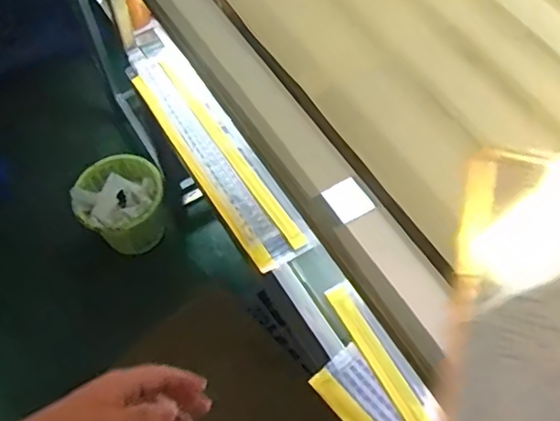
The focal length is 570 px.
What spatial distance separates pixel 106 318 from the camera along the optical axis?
177.4cm

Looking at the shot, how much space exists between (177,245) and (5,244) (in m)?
0.502

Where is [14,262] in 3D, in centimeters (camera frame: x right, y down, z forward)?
(-79.2, 15.4, 171.2)

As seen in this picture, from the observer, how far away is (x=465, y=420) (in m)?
0.372

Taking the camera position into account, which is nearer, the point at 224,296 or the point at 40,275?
the point at 224,296

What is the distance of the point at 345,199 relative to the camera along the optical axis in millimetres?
679

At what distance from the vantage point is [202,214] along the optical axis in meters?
1.678

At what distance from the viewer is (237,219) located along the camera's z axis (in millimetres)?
997

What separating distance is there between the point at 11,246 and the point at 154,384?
136.6 centimetres

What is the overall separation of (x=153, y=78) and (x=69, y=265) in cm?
85.7

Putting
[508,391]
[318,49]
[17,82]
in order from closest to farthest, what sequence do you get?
[508,391]
[318,49]
[17,82]

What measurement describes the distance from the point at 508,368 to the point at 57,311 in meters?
1.602

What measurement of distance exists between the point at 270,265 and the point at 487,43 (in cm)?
46.0

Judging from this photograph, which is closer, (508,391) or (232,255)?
(508,391)

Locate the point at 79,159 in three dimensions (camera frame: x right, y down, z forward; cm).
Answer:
(-63.1, -16.0, 180.6)

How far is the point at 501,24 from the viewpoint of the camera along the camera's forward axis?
759 mm

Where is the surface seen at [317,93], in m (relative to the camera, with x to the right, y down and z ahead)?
(0.049, -0.149, 0.735)

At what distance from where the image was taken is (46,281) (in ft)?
5.728

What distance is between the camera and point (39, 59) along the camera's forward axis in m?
1.622

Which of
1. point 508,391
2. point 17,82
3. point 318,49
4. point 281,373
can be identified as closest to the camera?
point 508,391

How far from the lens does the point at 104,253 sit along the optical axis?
1.786 metres

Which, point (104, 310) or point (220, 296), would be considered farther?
point (104, 310)

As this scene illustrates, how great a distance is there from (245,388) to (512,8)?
1.103m
